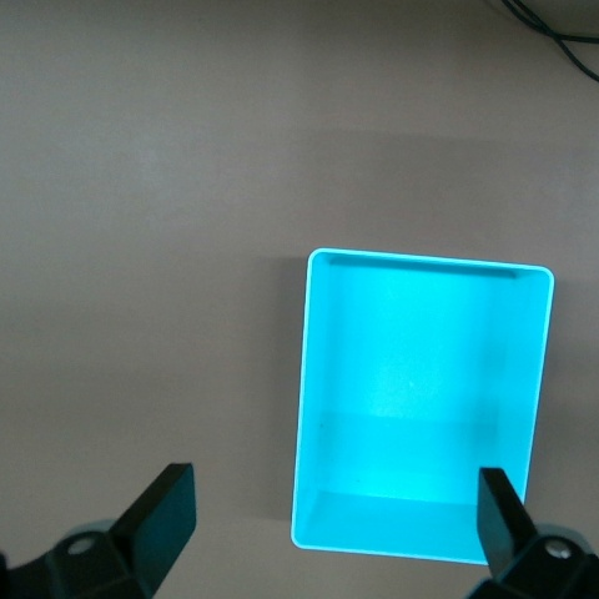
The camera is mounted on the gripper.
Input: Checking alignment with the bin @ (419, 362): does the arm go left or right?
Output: Right.
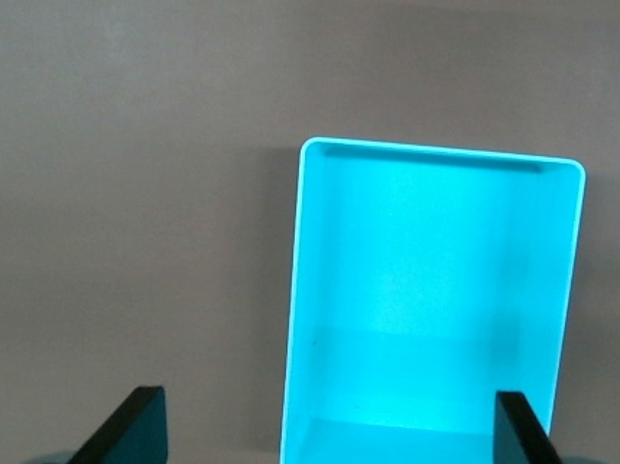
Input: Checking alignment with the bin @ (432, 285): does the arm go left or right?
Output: Right.
